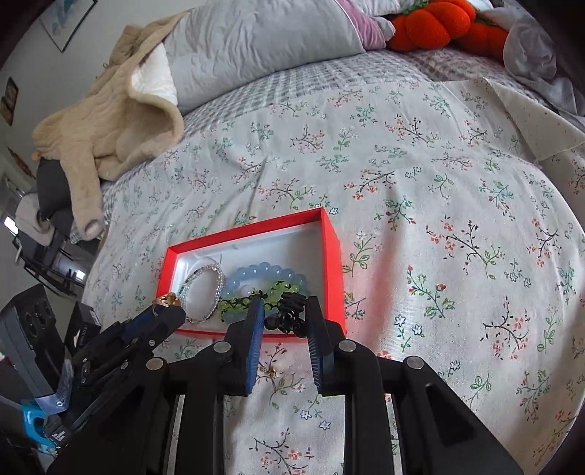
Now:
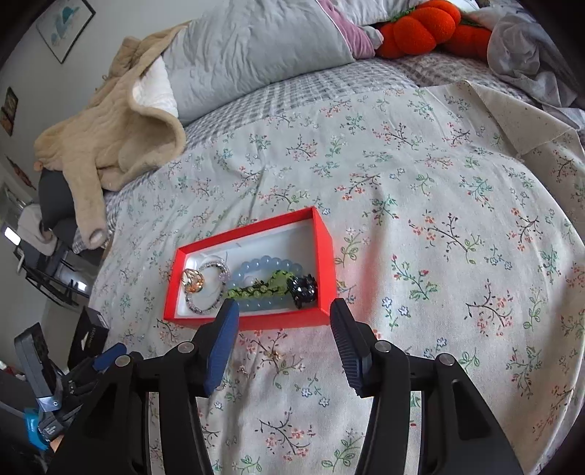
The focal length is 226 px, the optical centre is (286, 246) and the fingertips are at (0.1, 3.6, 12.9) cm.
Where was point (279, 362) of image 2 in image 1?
[277, 380]
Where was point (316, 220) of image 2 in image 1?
[324, 222]
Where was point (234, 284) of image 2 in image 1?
[228, 292]
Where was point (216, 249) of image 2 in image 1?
[210, 250]
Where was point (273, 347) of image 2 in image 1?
[270, 363]
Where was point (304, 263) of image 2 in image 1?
[308, 273]
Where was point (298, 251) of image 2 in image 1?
[302, 259]
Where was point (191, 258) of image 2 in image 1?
[182, 259]
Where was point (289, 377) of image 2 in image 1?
[288, 398]
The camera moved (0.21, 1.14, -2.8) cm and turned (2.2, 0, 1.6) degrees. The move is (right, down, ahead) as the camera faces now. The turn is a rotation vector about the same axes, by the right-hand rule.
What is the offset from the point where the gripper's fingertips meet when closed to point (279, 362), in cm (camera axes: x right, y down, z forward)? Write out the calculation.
In image 1: (277, 380)
Lens distortion: too large to triangulate
Depth by eye ≈ 19.0 cm
Right of the camera ≈ -0.6 cm
Down from the camera ≈ 10.8 cm
Offset = (right, down, depth) - fingertips = (-0.6, 10.8, 19.0) - (0.1, 3.6, 12.9) = (-0.7, 7.2, 6.1) cm
Between the fingers? no
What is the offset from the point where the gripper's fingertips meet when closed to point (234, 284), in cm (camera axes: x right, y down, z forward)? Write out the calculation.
In image 1: (228, 292)
Lens distortion: small
Without the rotation = (228, 292) rotated by (-2.2, 0, -1.6) degrees = (229, 303)
Parallax in y = 303 - 284 = 19 px
Pixels from centre = 303 - 246 = 57 px
Depth = (focal length * move down - pixels from centre * move ahead) / parallax = (226 * 1.14 - 57 * (-2.8)) / 19 = (257.64 - (-159.6)) / 19 = 417.24 / 19 = 22.0 cm
Right of the camera = (x - centre x) * depth / focal length = (234 - 286) * 22.0 / 226 = -5.1 cm
Down from the camera = (y - centre y) * depth / focal length = (284 - 246) * 22.0 / 226 = 3.7 cm
Offset = (right, down, depth) - fingertips = (-5.1, 3.7, 22.0) - (0.1, 3.6, 12.9) = (-5.2, 0.1, 9.1) cm
Between the fingers? no
